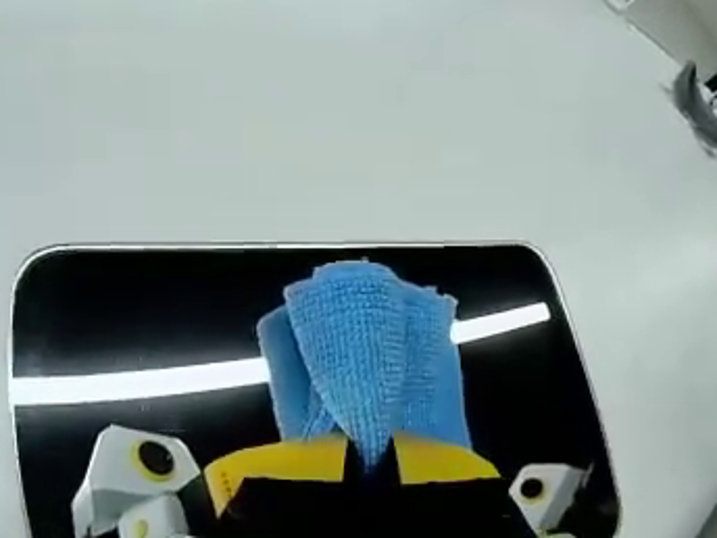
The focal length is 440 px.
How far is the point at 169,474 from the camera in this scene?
0.357 ft

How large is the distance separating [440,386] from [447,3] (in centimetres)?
33.0

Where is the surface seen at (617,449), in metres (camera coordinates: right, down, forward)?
(0.139, 0.099, 0.194)

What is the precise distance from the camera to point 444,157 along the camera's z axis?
223 mm

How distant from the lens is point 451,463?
3.70 inches

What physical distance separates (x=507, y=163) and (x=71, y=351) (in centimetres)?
23.8

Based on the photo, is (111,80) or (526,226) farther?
(526,226)

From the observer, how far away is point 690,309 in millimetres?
295

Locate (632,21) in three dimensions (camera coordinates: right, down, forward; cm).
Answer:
(68.2, -60.7, 81.3)

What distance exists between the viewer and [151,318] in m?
0.125

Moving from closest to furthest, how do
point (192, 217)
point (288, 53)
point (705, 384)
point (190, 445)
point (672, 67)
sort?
point (190, 445) < point (192, 217) < point (288, 53) < point (705, 384) < point (672, 67)

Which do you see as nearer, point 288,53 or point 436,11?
point 288,53

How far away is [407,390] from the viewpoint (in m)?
0.130

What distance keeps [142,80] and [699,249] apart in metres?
0.494

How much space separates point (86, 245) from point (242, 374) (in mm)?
66

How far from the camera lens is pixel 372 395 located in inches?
4.76

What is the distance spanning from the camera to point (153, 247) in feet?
0.444

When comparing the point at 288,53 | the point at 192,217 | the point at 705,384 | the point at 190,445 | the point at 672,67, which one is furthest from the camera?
the point at 672,67

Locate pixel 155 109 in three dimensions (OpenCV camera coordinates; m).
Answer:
(-0.084, -0.065, 0.159)

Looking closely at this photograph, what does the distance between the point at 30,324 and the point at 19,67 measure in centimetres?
12.1

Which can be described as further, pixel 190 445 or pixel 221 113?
pixel 221 113

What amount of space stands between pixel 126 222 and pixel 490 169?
0.188 metres

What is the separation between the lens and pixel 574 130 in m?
0.318
